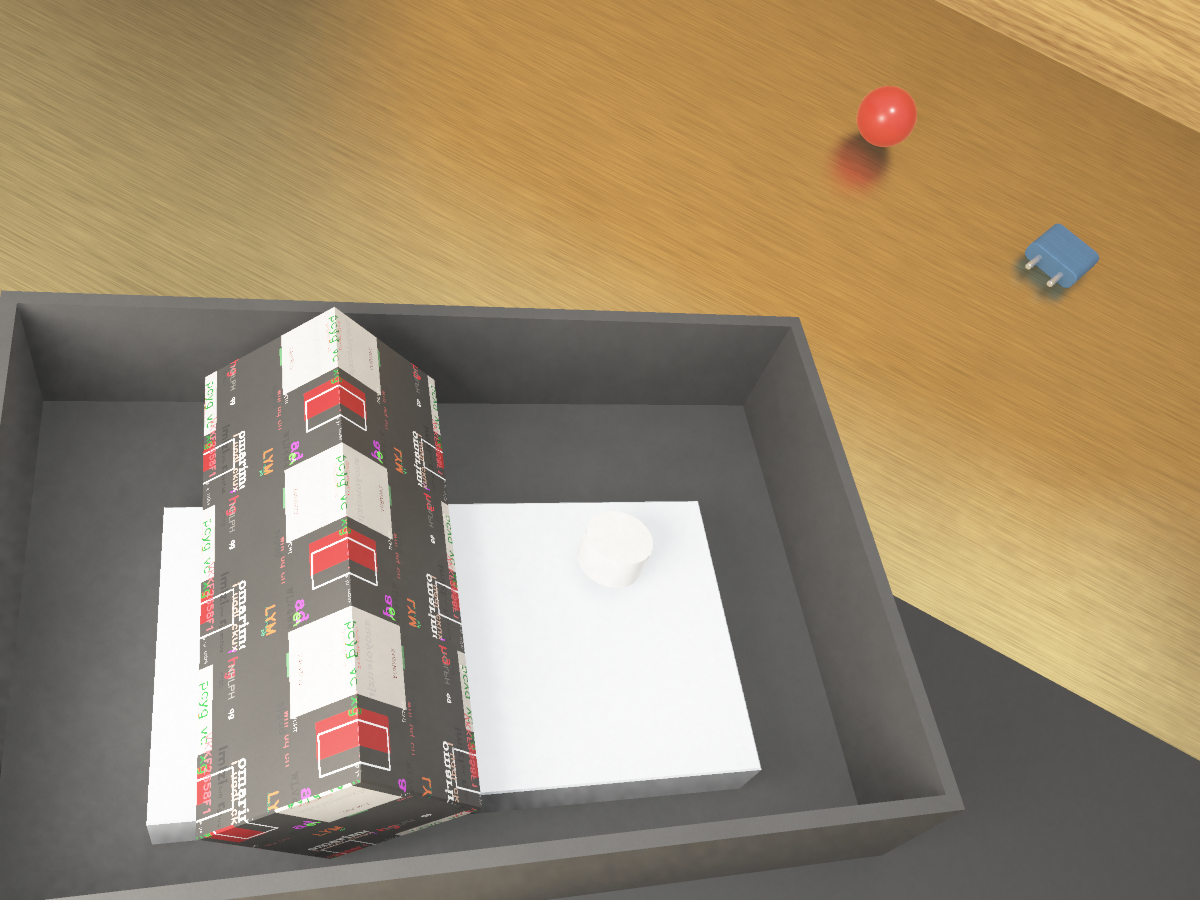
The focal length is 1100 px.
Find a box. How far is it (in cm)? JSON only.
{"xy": [328, 602], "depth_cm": 40.6}
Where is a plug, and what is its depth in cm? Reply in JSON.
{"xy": [1061, 256], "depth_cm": 77.5}
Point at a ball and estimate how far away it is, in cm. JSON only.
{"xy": [886, 116], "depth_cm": 78.3}
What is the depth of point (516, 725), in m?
0.468
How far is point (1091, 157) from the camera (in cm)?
88.1
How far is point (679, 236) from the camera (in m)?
0.710
